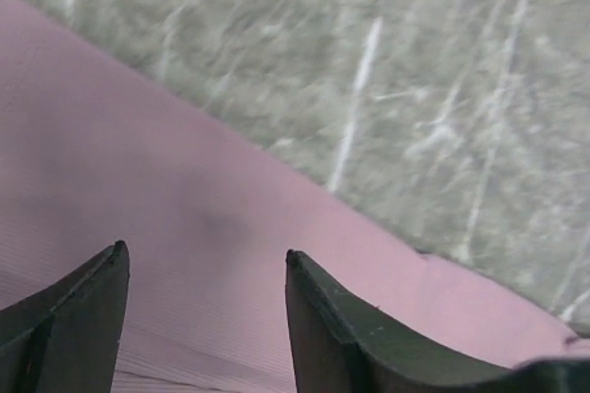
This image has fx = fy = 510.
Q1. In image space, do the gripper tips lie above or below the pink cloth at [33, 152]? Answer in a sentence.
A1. In the image, the gripper tips are below the pink cloth at [33, 152].

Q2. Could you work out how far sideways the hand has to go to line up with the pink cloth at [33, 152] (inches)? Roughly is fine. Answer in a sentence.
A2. The side-to-side move that centers the gripper on the pink cloth at [33, 152] is 2 in to the left.

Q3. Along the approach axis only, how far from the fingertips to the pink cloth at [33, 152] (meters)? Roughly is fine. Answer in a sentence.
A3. Ignoring sideways offset, the pink cloth at [33, 152] is ahead of the fingertips along the gripper's pointing direction by 0.03 m.

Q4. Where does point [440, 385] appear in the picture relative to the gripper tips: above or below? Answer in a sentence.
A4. Point [440, 385] appears below the gripper tips in the picture.

